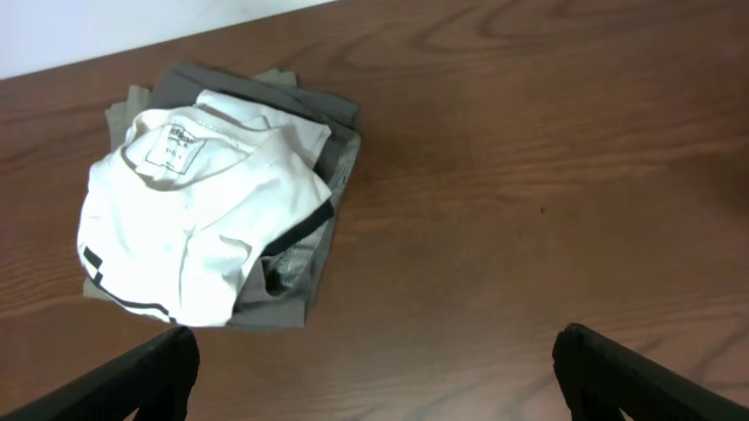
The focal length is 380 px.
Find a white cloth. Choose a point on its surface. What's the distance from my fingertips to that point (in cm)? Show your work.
Where the fingertips would meet: at (373, 345), depth ≈ 9.5 cm
White cloth: at (204, 187), depth ≈ 32.1 cm
Ahead = object depth − fingertip depth = 32.1 − 9.5 = 22.6 cm
Right of the fingertips ≈ -14.6 cm
Down from the fingertips ≈ -5.3 cm
Distance = √(ahead² + right² + down²) = √(22.6² + (-14.6)² + (-5.3)²) = 27.4 cm
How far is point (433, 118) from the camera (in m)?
0.487
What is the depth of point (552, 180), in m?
0.453
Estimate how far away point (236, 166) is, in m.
0.331
